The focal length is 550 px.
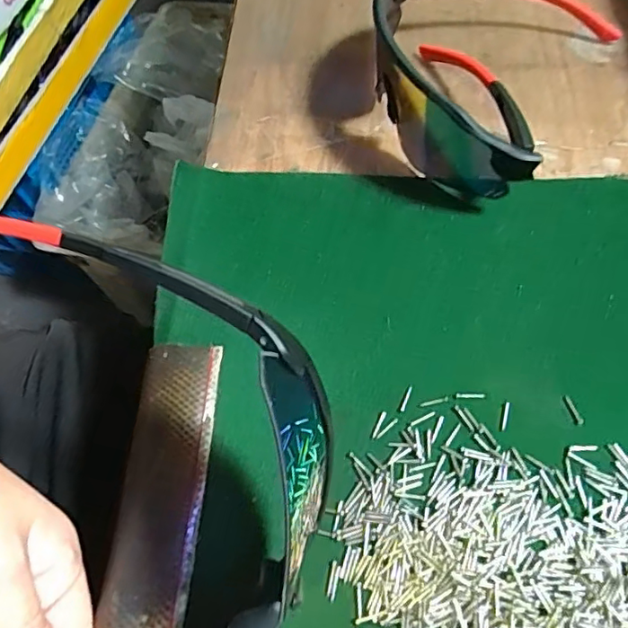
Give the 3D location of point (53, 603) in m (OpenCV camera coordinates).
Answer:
(-0.093, 0.102, 0.201)

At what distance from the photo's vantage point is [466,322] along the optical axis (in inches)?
10.27

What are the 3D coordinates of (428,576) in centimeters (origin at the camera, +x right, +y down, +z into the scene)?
(4.2, 9.6, 21.0)

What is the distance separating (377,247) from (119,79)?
82.4 cm

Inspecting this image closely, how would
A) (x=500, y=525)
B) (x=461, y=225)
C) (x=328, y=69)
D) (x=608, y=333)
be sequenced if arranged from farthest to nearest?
(x=328, y=69) > (x=461, y=225) > (x=608, y=333) > (x=500, y=525)

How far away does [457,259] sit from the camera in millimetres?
274

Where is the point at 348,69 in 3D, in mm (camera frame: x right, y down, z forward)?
(21, -152, 337)

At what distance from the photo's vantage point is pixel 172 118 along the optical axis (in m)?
0.92

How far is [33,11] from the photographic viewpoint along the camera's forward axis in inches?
28.11

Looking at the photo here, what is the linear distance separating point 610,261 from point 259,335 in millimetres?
197

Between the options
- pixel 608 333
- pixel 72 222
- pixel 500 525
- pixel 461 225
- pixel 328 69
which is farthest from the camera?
pixel 72 222

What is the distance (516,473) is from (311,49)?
27.6cm

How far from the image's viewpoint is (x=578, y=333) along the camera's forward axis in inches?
10.05

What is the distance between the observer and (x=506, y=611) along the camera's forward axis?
205 mm

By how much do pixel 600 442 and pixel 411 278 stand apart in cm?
10.5

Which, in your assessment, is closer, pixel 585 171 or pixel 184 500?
pixel 184 500

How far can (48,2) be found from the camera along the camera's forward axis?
29.16 inches

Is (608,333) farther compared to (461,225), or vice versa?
(461,225)

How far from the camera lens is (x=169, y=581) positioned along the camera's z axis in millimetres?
214

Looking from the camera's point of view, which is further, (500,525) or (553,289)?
(553,289)

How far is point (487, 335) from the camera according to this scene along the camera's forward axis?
0.26 m

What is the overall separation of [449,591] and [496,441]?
0.197 ft

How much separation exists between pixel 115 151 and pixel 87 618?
876mm
